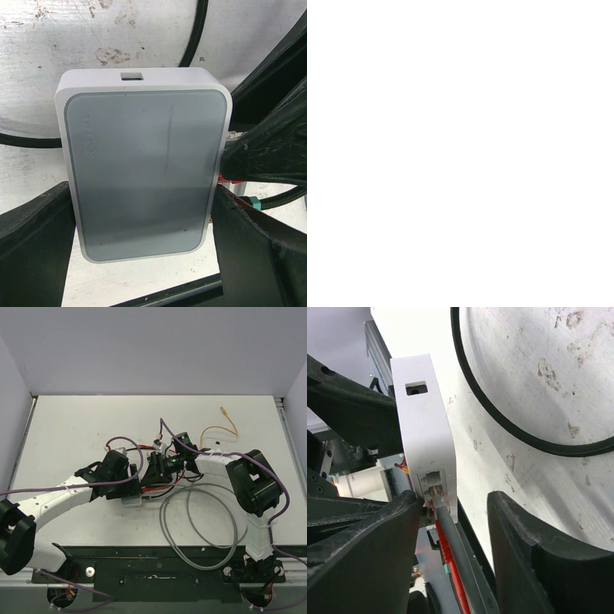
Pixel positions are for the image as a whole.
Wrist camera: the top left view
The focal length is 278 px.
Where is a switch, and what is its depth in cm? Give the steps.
Pixel: (142, 173)
Opposite edges: (67, 166), (219, 163)
Apparent span = √((219 - 67)² + (166 - 163)²) = 152 px
Physical span ≈ 6.8 cm
Distance = focal length · physical span / apparent span = 278 · 6.8 / 152 = 12.4 cm
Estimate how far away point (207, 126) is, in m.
0.12
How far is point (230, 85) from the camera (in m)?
0.22
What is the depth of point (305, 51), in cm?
12.9
